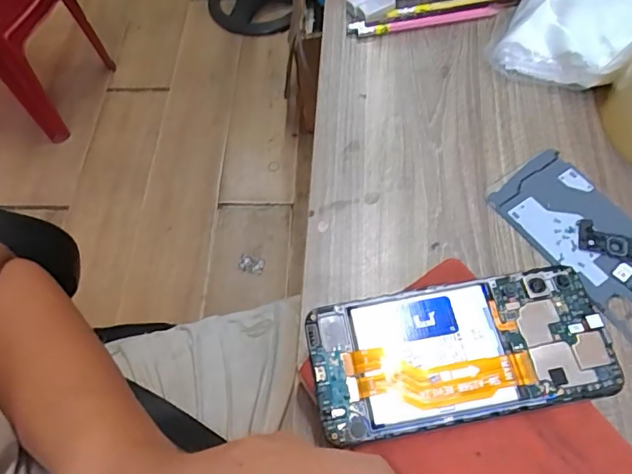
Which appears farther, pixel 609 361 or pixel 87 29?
pixel 87 29

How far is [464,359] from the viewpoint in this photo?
0.858 ft

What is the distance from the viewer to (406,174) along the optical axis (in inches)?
14.77

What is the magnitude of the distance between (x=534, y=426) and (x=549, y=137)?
225 mm

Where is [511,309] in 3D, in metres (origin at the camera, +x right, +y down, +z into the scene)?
(0.108, 0.040, 0.276)

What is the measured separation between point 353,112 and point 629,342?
0.252 metres

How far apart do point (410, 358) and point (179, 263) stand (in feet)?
3.026

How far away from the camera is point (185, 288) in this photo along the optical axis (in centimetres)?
112.4

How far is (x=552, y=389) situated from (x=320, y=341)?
0.121 m

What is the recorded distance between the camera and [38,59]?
145.2 cm

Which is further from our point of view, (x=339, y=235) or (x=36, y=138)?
(x=36, y=138)

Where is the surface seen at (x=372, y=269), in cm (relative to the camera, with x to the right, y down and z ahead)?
(3.9, 2.2, 34.2)

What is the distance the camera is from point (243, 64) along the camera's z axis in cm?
149.7

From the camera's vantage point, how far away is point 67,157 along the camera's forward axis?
55.06 inches

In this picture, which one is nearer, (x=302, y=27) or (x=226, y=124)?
(x=302, y=27)

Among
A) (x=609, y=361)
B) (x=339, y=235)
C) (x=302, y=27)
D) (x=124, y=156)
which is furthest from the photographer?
(x=124, y=156)

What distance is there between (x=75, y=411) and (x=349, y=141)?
0.259m

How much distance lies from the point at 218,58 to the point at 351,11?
1109 millimetres

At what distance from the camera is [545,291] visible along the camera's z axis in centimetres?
27.9

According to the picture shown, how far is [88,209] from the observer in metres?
1.286

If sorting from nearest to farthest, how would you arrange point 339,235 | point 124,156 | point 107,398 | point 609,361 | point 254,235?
point 609,361, point 107,398, point 339,235, point 254,235, point 124,156

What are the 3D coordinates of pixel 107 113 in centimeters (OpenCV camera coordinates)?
(-58.6, -34.7, 141.5)

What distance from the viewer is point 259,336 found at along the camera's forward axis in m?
0.487
